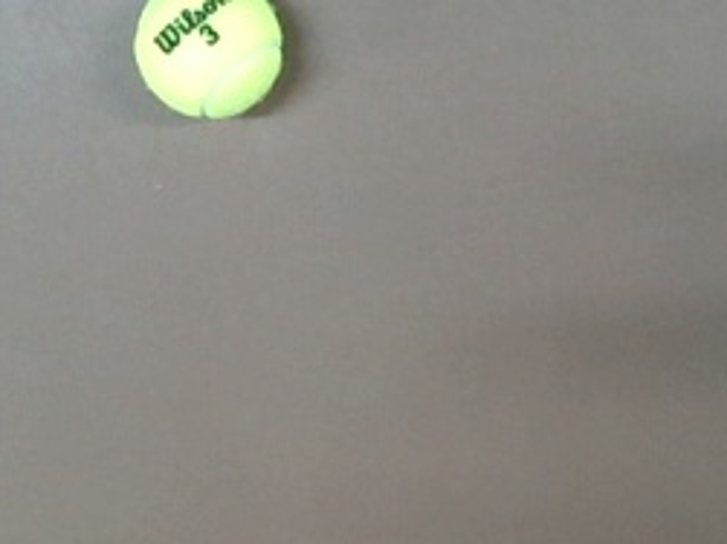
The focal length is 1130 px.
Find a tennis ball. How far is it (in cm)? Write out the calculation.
Position in the image: (209, 39)
Opposite edges: (137, 44), (282, 44)
Size in pixels = 282 - 137 = 145 px
Actual size ≈ 6.6 cm
Distance from the camera = focal length * actual size / size in pixels = 1130 * 6.6 / 145 = 51.4 cm
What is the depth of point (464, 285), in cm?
58.5
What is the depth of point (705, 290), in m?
0.581
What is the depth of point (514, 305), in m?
0.586
